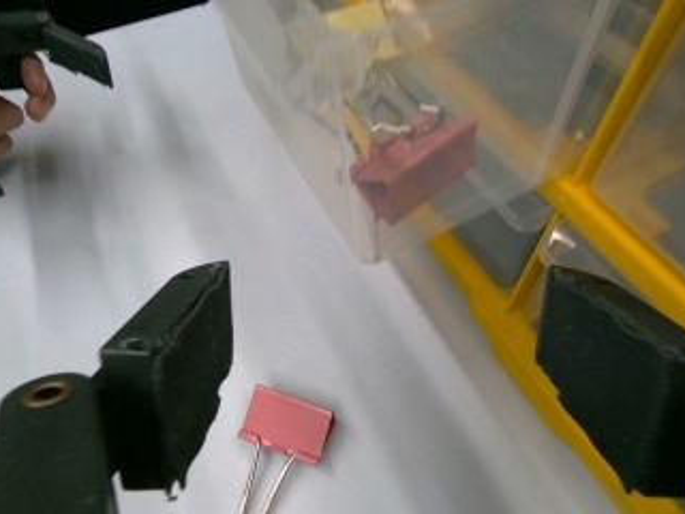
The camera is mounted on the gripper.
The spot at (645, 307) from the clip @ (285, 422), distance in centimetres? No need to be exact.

Approx. 18 cm.

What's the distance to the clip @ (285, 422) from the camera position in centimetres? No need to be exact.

Approx. 22 cm.

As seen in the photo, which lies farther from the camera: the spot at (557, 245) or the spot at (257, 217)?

The spot at (257, 217).

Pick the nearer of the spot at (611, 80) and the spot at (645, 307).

The spot at (645, 307).

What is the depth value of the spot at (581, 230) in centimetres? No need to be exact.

Approx. 16 cm.

